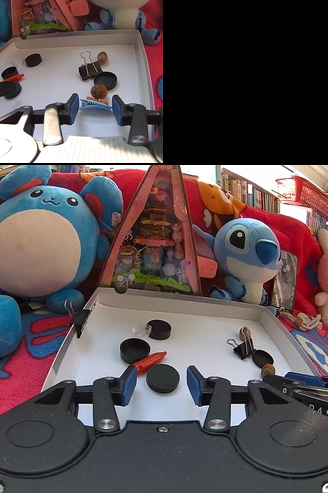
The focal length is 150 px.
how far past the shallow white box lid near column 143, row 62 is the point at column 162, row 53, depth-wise My estimate is 5.6cm.
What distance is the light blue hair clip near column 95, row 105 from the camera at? Looks like 17.2cm.
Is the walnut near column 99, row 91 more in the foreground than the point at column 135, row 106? no
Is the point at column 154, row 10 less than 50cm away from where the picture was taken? yes
